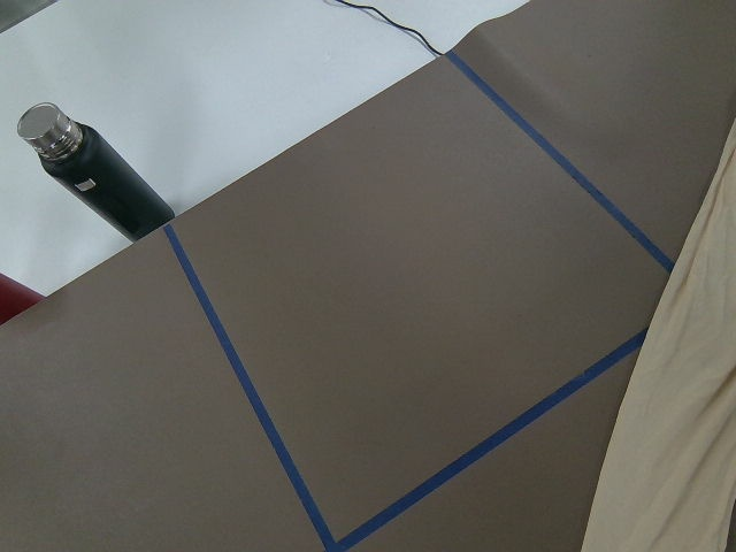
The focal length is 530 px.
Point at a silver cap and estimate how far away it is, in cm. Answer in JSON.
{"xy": [48, 129], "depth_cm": 55.6}
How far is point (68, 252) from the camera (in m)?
0.77
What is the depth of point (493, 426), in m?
0.48
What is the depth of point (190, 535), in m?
0.48
